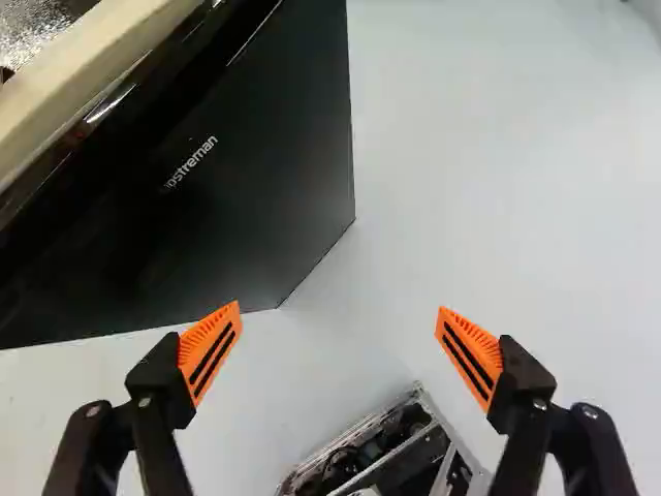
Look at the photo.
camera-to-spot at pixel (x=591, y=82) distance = 39.8 inches.
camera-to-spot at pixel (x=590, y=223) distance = 36.3 inches.
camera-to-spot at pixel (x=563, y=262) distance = 35.7 inches.
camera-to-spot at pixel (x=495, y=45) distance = 42.0 inches.
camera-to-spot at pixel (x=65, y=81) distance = 7.0 inches.
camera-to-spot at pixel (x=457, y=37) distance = 42.8 inches.
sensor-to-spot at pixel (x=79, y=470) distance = 3.0 inches.
